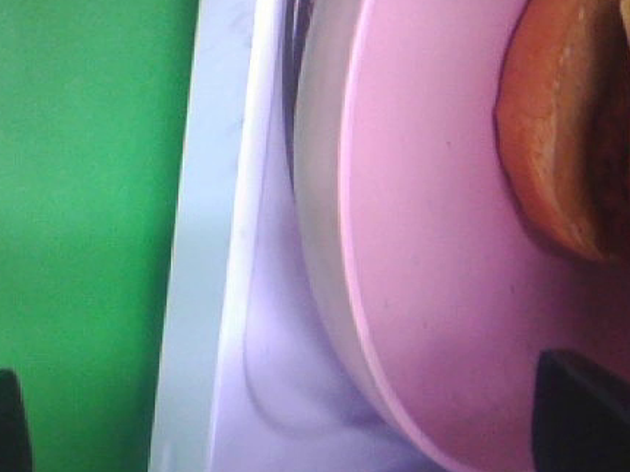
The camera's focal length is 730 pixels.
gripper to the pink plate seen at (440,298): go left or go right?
right

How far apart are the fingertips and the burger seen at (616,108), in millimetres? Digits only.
155

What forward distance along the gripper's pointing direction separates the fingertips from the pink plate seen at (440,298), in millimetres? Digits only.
95

